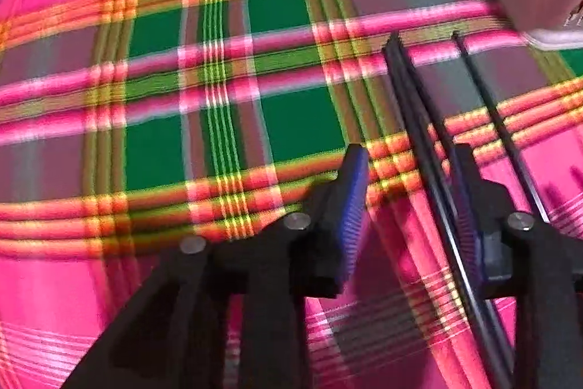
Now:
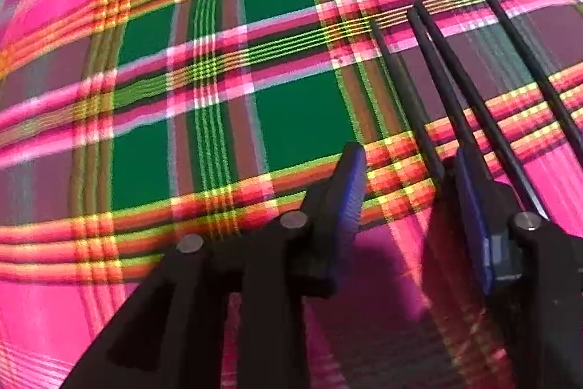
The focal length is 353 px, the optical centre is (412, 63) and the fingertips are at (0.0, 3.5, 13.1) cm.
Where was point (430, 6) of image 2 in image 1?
[405, 38]
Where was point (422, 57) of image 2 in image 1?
[399, 82]
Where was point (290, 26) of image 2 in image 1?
[290, 41]
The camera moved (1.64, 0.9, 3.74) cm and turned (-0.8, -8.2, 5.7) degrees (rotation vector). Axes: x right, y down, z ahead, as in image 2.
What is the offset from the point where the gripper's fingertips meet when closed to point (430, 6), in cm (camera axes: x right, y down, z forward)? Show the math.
In image 1: (405, 38)
Lens distortion: small
With the camera's turn undone = (405, 38) rotated by (0.8, 8.2, -5.7) degrees = (453, 31)
Shift in y = 31 - 6 = 25 px
Pixels from centre = 31 - 63 = -32 px
Depth = (focal length * move down - pixels from centre * move ahead) / shift = (353 * 0.9 - (-32) * 3.74) / 25 = (317.7 - (-119.68)) / 25 = 437.38 / 25 = 17.5 cm
Right of the camera = (x - centre x) * depth / focal length = (430 - 412) * 17.5 / 353 = 0.9 cm
Down from the camera = (y - centre y) * depth / focal length = (6 - 63) * 17.5 / 353 = -2.8 cm
Offset = (right, down, depth) - fingertips = (0.9, -2.8, 17.5) - (0.0, 3.5, 13.1) = (0.9, -6.3, 4.4) cm
If I closed now, would that point be between the fingertips? no
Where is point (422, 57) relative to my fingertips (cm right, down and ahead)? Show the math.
In image 1: (399, 82)
Lens distortion: small
With the camera's turn undone = (399, 82) rotated by (0.8, 8.2, -5.7) degrees = (451, 76)
Shift in x = 451 - 422 = 29 px
Pixels from centre = 451 - 412 = 39 px
Depth = (focal length * move right - pixels from centre * move ahead) / shift = (353 * 1.64 - 39 * 3.74) / 29 = (578.92 - 145.86) / 29 = 433.06 / 29 = 14.9 cm
Right of the camera = (x - centre x) * depth / focal length = (422 - 412) * 14.9 / 353 = 0.4 cm
Down from the camera = (y - centre y) * depth / focal length = (57 - 63) * 14.9 / 353 = -0.3 cm
Offset = (right, down, depth) - fingertips = (0.4, -0.3, 14.9) - (0.0, 3.5, 13.1) = (0.4, -3.8, 1.8) cm
If I closed now, would that point be between the fingertips? no
